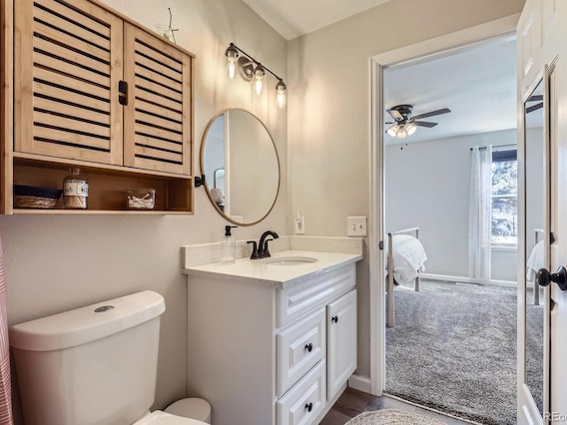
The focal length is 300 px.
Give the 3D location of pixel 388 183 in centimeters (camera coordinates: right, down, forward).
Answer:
(194, -54, 557)

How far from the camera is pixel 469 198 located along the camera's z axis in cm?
477

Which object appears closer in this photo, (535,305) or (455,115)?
(535,305)

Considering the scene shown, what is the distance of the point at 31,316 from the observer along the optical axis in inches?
40.1

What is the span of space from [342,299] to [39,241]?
4.73 ft

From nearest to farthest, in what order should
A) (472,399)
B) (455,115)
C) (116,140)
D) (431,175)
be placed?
1. (116,140)
2. (472,399)
3. (455,115)
4. (431,175)

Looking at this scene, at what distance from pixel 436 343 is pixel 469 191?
312cm

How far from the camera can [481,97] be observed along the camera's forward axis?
3.29 meters

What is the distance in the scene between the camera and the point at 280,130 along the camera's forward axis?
2237 millimetres

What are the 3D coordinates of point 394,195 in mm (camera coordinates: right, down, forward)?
(2044, -321, 5533)

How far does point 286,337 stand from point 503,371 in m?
1.84

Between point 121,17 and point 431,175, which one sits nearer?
point 121,17

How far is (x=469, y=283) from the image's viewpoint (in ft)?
15.5

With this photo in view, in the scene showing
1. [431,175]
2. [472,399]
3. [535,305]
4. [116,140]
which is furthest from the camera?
[431,175]

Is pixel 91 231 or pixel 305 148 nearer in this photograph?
pixel 91 231

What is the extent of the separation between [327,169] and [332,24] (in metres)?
1.01

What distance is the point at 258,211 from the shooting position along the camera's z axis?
2007 mm

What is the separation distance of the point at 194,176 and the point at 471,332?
289 cm

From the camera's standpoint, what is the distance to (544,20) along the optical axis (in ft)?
3.62

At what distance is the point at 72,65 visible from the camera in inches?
37.9

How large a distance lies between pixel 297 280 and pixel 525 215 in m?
1.09

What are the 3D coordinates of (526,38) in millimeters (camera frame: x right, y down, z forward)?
(1095, -785, 1348)

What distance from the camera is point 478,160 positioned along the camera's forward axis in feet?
15.3
